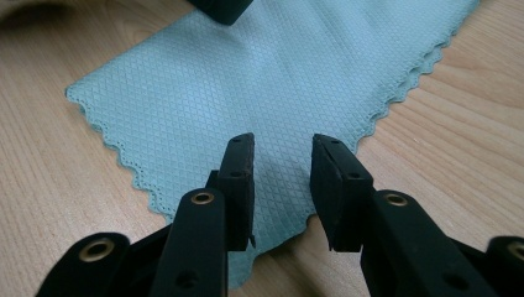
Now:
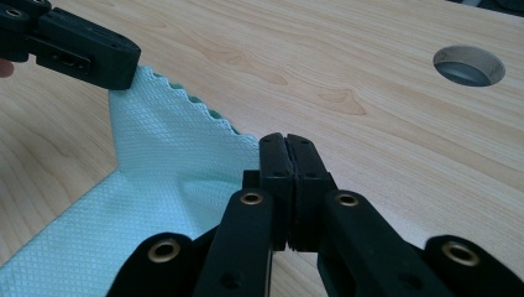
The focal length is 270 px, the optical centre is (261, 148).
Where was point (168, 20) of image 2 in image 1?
out of view
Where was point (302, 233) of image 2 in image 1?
on the gripper
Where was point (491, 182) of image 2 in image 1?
out of view
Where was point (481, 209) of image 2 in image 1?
out of view
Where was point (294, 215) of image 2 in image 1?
on the gripper
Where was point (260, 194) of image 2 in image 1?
on the gripper
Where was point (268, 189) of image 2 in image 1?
on the gripper
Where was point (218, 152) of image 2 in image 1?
out of view
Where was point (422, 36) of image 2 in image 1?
out of view
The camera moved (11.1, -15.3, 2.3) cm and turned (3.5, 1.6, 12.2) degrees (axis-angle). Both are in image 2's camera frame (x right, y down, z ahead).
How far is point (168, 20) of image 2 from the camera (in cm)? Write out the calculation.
In image 1: out of view, so can't triangulate
Depth by eye ≈ 30.0 cm
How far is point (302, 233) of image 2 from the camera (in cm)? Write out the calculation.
In image 1: it moves with the camera, so can't triangulate
Depth by eye ≈ 8.0 cm
